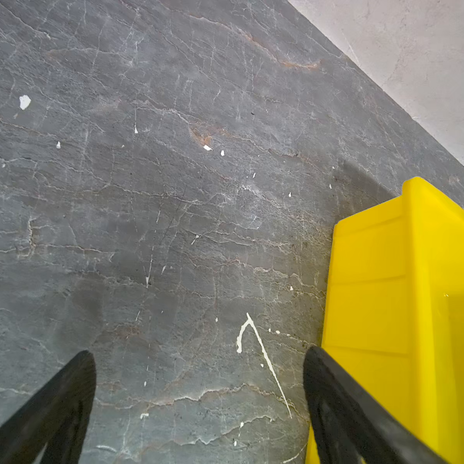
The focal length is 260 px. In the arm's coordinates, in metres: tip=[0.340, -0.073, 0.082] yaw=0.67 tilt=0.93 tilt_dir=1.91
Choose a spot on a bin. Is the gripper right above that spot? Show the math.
Bin: at (442, 331)
Spot straight below the gripper: (152, 360)
Offset right in the picture ≈ 0.288 m
Offset up in the picture ≈ 0.014 m
Picture right, in the arm's axes = (cos(yaw), sin(yaw)) = (cos(0.67), sin(0.67)) = (0.784, 0.621)
Picture up, in the arm's axes = (-sin(yaw), cos(yaw)) = (-0.621, 0.784)
Move = offset right · picture right + offset up · picture up = 0.288 · (0.784, 0.621) + 0.014 · (-0.621, 0.784) = (0.217, 0.190) m
New position = tip + move = (0.340, -0.073) + (0.217, 0.190) = (0.557, 0.117) m
Distance to move = √(0.217² + 0.190²) = 0.288 m
Lined up (within 0.02 m)? 0.288 ≥ 0.02, so no
